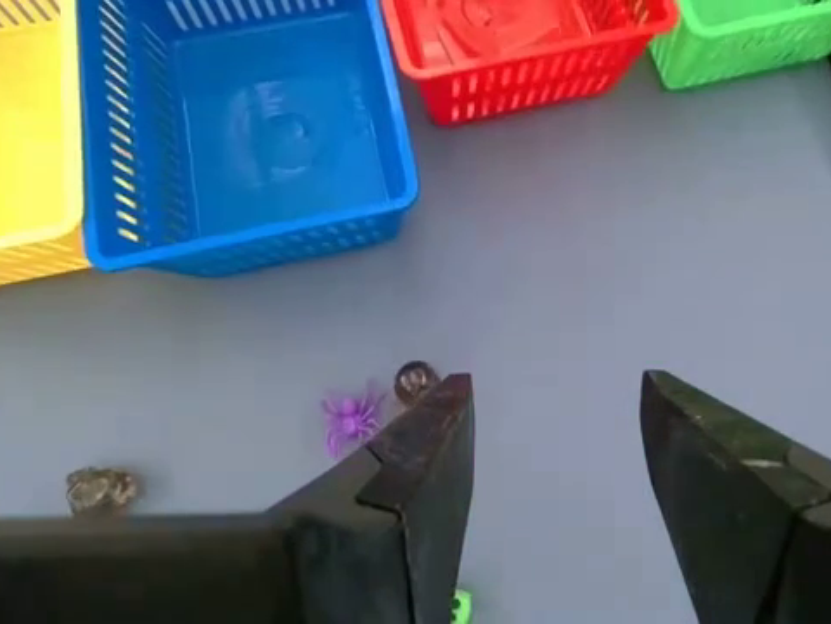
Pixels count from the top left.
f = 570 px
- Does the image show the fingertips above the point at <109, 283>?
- No.
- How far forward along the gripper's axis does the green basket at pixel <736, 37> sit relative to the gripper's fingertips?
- 16.1 cm forward.
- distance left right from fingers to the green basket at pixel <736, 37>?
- Best guess: 8.7 cm right.
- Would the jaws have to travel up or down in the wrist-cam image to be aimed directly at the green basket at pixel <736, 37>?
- Looks like up.
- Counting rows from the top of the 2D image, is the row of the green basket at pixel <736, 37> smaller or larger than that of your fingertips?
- The row number is smaller for the green basket at pixel <736, 37>.
